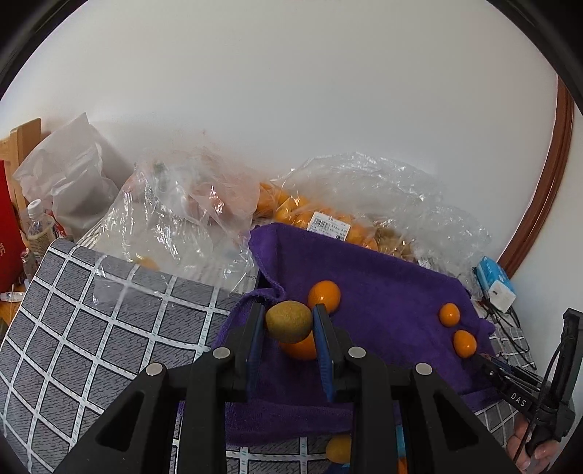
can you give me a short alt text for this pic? a black robot gripper at a small round fruit, with orange fruits on purple fabric and clear plastic bags behind.
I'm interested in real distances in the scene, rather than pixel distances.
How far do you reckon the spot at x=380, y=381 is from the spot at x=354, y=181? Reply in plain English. Around 33 centimetres, point to point.
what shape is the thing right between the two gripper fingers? it's round, like a small ball.
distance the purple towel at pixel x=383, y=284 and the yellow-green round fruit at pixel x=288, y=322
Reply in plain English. Around 22 centimetres.
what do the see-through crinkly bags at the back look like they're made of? thin clear plastic
